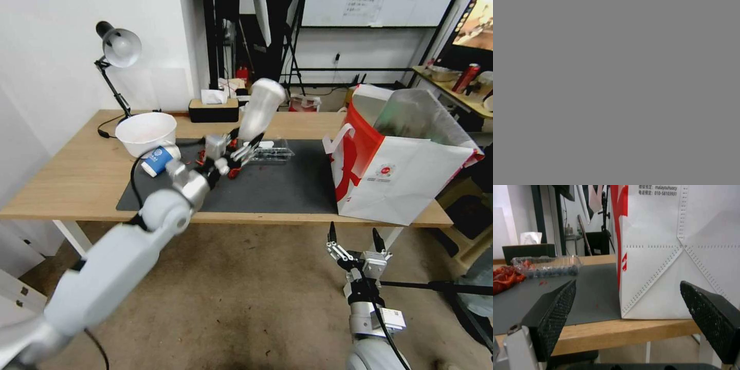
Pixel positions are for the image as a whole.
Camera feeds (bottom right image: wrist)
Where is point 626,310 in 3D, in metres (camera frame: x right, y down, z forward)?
(0.017, 0.042, 0.205)

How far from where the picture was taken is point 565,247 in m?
1.369

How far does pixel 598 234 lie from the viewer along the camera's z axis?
8.631 feet

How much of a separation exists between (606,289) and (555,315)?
24.9 cm

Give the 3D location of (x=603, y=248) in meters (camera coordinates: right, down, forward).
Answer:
(-0.269, -0.432, 2.511)

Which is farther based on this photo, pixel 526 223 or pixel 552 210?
pixel 552 210

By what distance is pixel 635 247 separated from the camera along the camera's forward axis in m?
0.187

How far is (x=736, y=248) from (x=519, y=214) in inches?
40.91

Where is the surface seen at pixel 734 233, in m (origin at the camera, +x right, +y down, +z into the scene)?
(0.174, -0.049, 0.180)

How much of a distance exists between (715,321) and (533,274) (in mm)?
490

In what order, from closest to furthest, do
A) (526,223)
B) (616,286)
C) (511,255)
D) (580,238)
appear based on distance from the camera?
(616,286) < (511,255) < (526,223) < (580,238)

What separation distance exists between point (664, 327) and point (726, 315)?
13.1cm

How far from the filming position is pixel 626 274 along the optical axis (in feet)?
0.640

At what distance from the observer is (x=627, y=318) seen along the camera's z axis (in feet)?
0.696

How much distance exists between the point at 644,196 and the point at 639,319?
145 millimetres

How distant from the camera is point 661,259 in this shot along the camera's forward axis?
0.628 feet

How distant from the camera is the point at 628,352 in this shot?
121.7 cm

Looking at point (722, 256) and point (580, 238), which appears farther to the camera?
point (580, 238)

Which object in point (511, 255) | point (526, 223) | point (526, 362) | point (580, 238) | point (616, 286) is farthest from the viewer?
point (580, 238)

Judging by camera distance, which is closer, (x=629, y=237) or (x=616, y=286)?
(x=629, y=237)

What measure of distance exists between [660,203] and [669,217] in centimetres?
2.0

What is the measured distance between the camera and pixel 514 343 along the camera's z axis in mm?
62

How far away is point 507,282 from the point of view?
1.134ft
